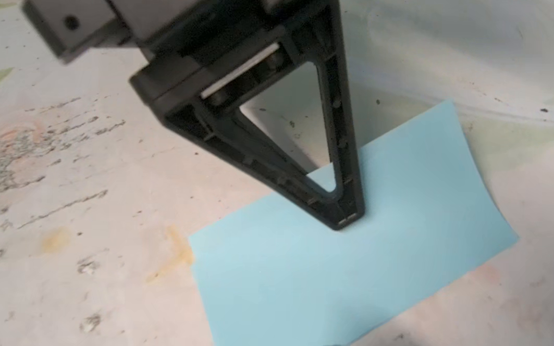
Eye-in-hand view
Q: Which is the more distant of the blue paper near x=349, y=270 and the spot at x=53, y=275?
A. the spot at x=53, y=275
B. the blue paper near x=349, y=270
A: A.
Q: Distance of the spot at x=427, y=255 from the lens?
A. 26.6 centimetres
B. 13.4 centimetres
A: B.
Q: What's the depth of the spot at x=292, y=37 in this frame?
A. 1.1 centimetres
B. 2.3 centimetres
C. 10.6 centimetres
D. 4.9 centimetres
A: C.
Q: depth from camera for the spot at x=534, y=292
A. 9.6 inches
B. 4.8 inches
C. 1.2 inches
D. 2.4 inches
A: B.
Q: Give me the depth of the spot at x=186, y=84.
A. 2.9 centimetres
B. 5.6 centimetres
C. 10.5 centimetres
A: C.
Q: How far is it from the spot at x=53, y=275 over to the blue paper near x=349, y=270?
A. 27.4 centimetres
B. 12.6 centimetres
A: B.
